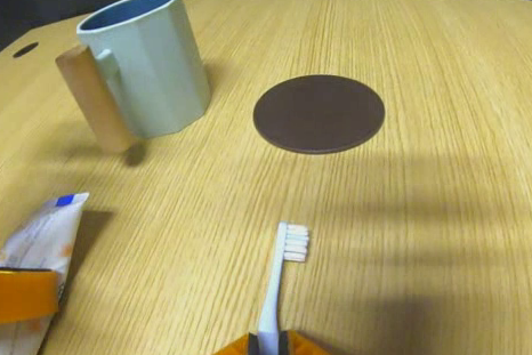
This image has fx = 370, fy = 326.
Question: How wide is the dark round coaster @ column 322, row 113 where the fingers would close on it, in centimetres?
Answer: It measures about 8.6 cm.

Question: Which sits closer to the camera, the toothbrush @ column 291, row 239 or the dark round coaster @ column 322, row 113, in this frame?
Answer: Should be the toothbrush.

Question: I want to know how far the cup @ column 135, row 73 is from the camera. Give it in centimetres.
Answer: It's 19.9 cm away.

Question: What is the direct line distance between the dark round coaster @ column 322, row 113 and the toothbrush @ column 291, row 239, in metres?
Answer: Around 0.104 m.

